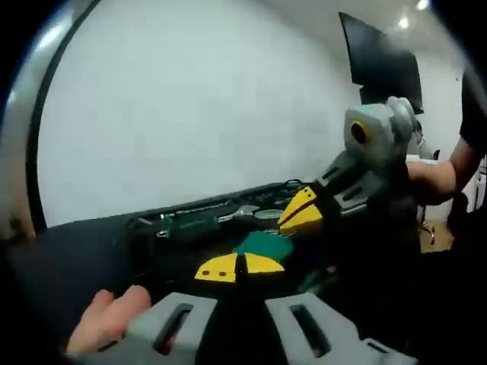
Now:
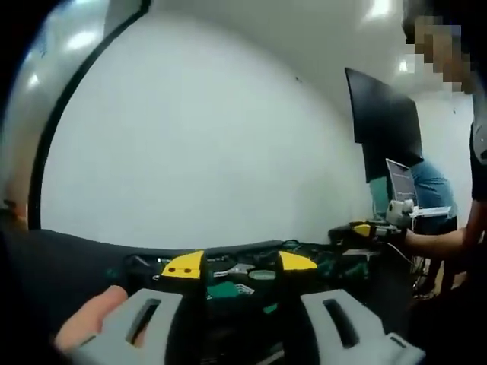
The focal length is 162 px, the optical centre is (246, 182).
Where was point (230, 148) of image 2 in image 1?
[220, 93]
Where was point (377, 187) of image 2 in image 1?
hidden
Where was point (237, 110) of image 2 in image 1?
[224, 55]
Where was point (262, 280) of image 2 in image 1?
[268, 219]
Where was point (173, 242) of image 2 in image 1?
[174, 198]
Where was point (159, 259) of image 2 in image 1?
[162, 215]
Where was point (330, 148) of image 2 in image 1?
[325, 89]
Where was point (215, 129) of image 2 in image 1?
[203, 76]
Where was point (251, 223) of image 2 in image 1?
[250, 166]
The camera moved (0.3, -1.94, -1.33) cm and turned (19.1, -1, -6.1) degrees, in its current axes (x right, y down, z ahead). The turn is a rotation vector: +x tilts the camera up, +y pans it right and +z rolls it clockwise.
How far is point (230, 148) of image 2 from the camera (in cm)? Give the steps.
In image 1: (220, 93)
Lens distortion: too large to triangulate
Estimated depth ≈ 78.9 cm
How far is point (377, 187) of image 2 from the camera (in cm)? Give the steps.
In image 1: hidden, so can't triangulate
Estimated depth ≈ 89.4 cm
